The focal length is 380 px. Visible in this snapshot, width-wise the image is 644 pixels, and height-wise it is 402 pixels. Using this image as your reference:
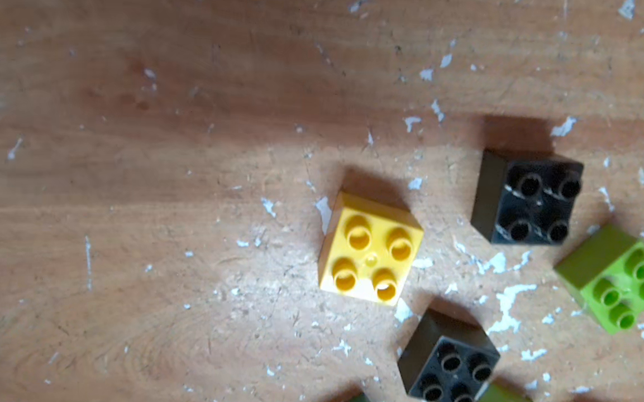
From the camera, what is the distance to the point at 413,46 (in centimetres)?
13.5

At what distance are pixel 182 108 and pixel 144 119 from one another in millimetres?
13

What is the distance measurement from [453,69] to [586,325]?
0.465 feet

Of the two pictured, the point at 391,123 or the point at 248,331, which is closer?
the point at 391,123

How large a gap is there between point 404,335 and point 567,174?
9.5 cm

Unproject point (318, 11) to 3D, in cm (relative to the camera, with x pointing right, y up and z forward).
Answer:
(0.0, 5.9, 13.1)

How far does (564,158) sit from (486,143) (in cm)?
2.9

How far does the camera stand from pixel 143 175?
0.145 meters

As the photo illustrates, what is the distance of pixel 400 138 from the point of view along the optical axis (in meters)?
0.145

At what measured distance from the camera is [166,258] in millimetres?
154

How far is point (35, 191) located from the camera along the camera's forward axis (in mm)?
145

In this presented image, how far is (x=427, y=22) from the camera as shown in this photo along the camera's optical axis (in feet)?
0.437

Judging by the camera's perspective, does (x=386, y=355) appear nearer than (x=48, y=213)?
No

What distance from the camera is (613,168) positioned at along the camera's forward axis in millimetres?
153

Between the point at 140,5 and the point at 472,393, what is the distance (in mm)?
189

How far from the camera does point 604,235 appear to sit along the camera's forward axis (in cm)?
15.7

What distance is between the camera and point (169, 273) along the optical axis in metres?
0.156

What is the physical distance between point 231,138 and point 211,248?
4.2 cm

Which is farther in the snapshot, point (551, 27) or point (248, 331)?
point (248, 331)

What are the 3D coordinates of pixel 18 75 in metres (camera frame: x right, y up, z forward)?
(-0.096, 0.037, 0.134)

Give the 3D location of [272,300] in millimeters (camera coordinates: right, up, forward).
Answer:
(-20, -40, 162)
